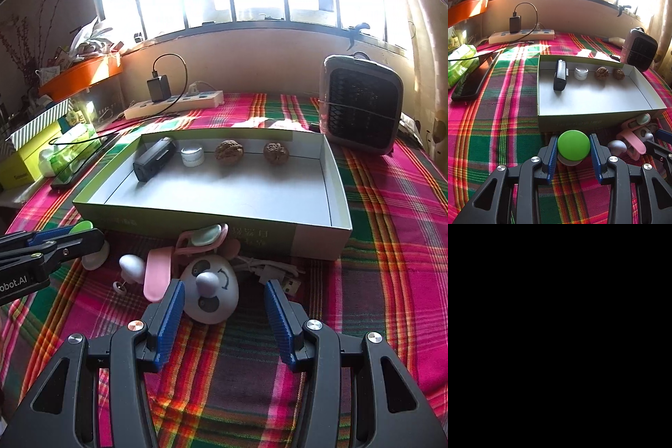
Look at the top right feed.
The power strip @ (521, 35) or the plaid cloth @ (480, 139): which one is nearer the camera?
Pretty sure it's the plaid cloth.
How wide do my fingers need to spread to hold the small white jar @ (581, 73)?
The small white jar @ (581, 73): about 1.0 inches.
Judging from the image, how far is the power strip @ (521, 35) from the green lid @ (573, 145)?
15.6 inches
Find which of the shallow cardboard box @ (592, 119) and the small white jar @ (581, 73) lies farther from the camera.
I think the small white jar.
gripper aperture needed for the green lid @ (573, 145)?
Maybe 1.2 inches.
